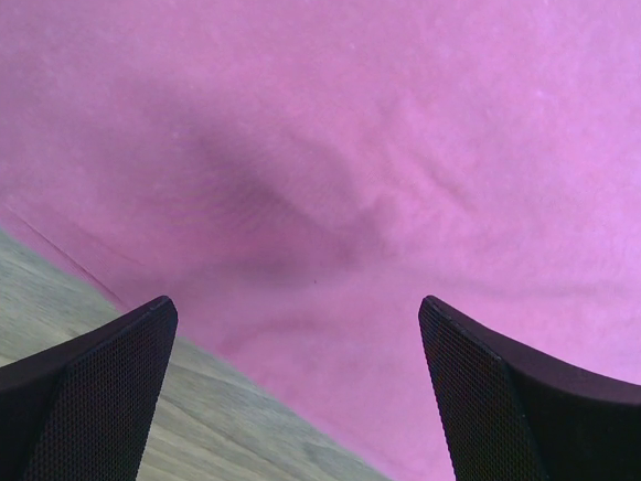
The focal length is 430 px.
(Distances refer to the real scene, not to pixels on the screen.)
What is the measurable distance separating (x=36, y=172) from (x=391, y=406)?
19.2 centimetres

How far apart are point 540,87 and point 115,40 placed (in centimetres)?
17.4

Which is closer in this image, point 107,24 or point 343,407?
point 107,24

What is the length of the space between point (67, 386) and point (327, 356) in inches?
5.36

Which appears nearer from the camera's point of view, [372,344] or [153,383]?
[153,383]

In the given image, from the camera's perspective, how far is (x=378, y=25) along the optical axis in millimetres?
171

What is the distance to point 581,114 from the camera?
0.199 m

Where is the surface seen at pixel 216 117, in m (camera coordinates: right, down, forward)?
(-0.040, -0.048, 0.168)

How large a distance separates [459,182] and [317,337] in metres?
0.096

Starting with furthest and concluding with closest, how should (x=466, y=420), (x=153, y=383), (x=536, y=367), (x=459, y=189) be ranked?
(x=459, y=189) → (x=153, y=383) → (x=466, y=420) → (x=536, y=367)

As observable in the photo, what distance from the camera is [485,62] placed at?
7.23 inches

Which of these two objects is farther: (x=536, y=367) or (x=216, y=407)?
(x=216, y=407)

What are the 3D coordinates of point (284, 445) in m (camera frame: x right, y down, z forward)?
(-0.018, 0.104, 0.215)

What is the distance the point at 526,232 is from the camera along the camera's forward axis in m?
0.210

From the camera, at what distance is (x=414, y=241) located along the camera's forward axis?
19.9cm

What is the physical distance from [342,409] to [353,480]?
47mm

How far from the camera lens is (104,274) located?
0.572 feet

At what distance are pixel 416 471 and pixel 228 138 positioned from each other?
0.204 metres

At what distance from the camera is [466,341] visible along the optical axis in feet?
0.347

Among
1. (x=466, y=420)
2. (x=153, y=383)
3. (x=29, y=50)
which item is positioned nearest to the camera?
(x=466, y=420)

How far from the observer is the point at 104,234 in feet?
0.559

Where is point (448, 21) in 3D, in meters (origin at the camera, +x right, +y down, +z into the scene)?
(0.051, -0.088, 0.176)

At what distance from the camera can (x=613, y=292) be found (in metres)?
0.231
